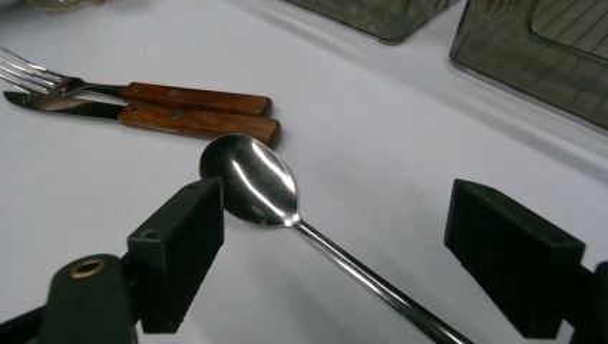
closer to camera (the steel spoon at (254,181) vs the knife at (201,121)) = The steel spoon
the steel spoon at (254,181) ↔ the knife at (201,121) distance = 2.2 in
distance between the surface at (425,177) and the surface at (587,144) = 3.1 in
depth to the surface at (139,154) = 6.7 in
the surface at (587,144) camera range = 5.8 in
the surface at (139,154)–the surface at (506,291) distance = 6.8 in
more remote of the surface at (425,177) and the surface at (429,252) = The surface at (425,177)
